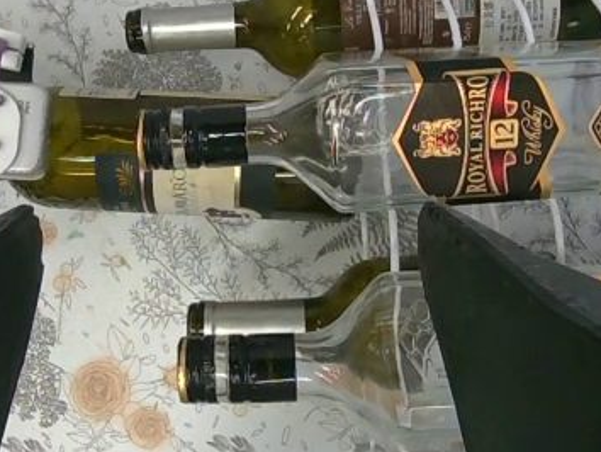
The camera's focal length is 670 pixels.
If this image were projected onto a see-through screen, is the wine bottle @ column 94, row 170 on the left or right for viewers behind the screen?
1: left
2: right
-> 2
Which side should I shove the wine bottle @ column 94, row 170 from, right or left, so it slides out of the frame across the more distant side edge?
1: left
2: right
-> 1
